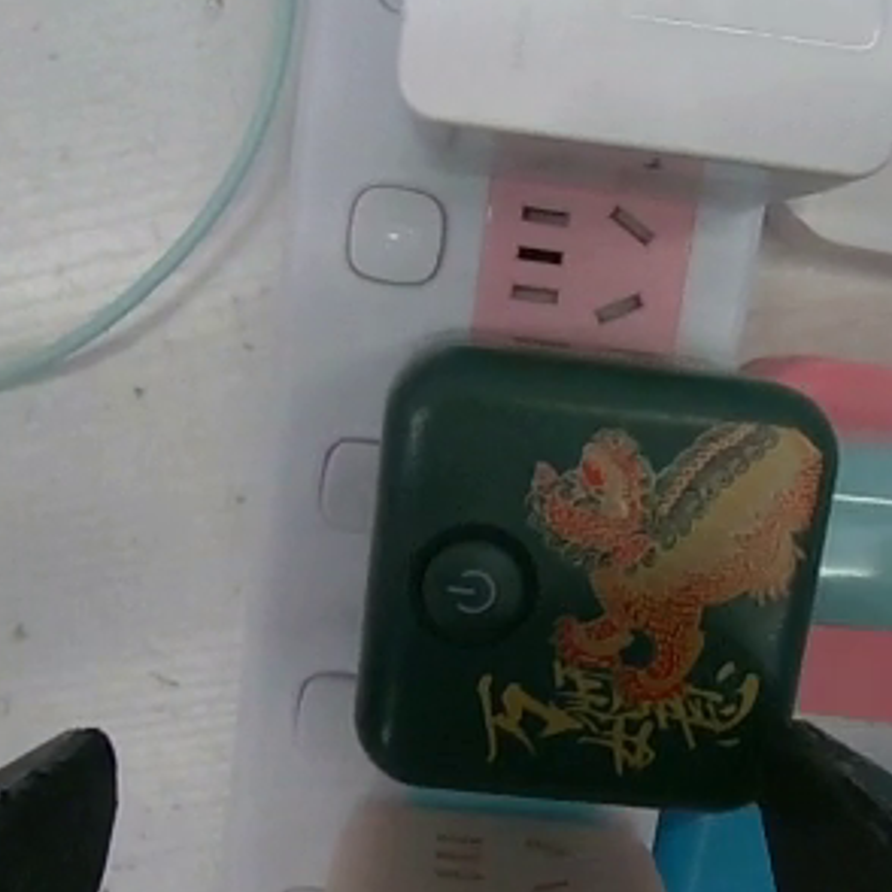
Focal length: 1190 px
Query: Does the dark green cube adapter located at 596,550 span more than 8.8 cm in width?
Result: no
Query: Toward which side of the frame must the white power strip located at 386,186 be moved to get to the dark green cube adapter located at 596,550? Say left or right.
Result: right
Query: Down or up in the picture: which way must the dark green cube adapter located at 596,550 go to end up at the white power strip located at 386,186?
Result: up
